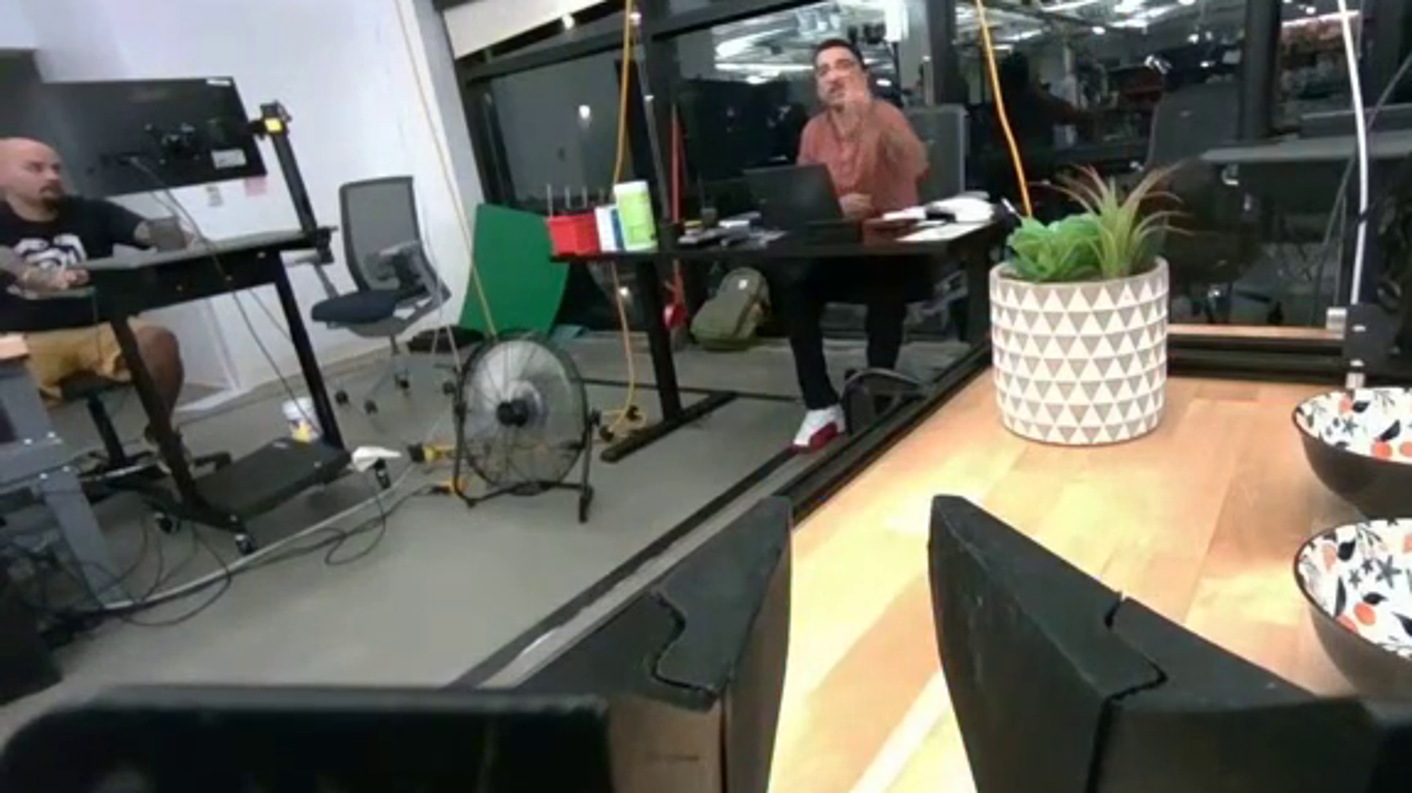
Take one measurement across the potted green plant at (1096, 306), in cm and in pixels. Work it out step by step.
Actual span: about 12.9 cm
Endpoints: (989, 302), (1168, 310)
Apparent span = sqrt((1168 - 989)^2 + (310 - 302)^2) = 179 px
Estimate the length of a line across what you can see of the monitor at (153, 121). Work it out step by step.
Actual span: about 34.1 cm
Endpoints: (151, 82), (158, 188)
Apparent span = sqrt((158 - 151)^2 + (188 - 82)^2) = 106 px
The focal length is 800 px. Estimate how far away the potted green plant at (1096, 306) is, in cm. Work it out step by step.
Distance = focal length * actual span / apparent span = 800 * 12.9 / 179 = 57.7 cm
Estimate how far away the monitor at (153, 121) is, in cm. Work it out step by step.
Distance = focal length * actual span / apparent span = 800 * 34.1 / 106 = 257.4 cm
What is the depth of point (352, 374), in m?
3.933
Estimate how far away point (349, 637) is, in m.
1.999
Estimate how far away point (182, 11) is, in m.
3.433
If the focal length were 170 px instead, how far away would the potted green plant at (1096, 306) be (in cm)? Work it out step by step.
Distance = focal length * actual span / apparent span = 170 * 12.9 / 179 = 12.3 cm
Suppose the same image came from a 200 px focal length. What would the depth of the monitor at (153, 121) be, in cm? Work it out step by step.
Distance = focal length * actual span / apparent span = 200 * 34.1 / 106 = 64.3 cm
